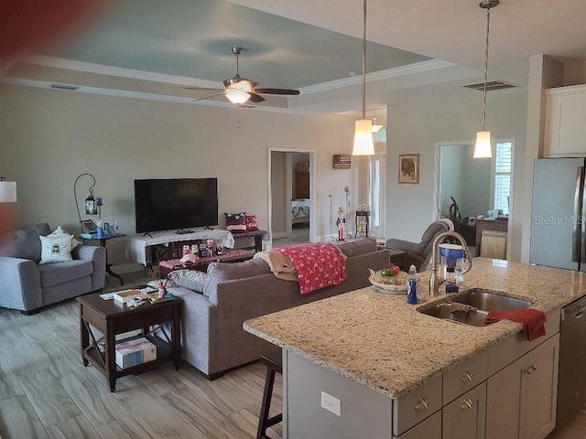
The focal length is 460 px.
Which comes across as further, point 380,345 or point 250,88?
point 250,88

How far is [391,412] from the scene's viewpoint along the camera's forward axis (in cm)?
170

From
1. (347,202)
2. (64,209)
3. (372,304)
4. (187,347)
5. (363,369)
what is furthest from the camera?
(347,202)

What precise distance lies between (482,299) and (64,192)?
5711mm

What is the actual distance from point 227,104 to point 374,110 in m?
3.65

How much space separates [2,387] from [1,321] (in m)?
1.72

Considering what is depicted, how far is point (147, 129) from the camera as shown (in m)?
7.25

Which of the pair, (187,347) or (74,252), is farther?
(74,252)

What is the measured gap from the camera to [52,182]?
6.27 m

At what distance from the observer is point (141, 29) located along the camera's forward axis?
4680 mm

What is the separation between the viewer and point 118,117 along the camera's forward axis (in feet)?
22.8

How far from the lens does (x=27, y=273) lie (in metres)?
4.93

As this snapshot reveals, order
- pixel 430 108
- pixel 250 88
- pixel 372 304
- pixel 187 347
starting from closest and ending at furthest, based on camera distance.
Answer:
1. pixel 372 304
2. pixel 187 347
3. pixel 250 88
4. pixel 430 108

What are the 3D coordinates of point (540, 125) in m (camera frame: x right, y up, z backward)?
(2.37, 0.90, -4.41)

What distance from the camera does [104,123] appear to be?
6.80 metres

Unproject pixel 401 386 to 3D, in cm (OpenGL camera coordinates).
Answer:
(39, -60, -165)

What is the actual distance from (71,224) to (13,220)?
6.85m

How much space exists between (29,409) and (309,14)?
3.30m

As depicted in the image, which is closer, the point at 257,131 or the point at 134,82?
the point at 134,82

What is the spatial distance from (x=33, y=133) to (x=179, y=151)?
86.3 inches

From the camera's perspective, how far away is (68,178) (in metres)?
6.47

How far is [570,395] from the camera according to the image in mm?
2846

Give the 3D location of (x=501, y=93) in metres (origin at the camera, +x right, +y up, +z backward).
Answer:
(3.12, 1.88, -6.89)
